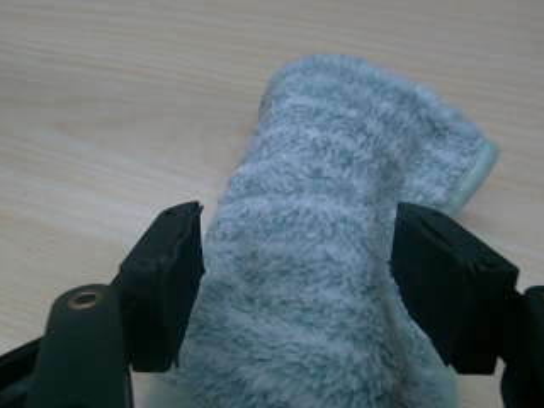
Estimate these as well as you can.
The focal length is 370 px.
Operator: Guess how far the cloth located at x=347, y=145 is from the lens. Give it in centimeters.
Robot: 13cm, roughly.
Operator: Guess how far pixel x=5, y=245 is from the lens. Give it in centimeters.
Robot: 15cm, roughly.
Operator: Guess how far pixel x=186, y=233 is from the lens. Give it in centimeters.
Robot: 8cm, roughly.
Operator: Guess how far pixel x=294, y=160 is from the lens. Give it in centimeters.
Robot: 12cm, roughly.
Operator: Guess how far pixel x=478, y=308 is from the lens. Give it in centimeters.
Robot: 7cm, roughly.
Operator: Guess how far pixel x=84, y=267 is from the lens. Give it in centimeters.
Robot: 14cm, roughly.
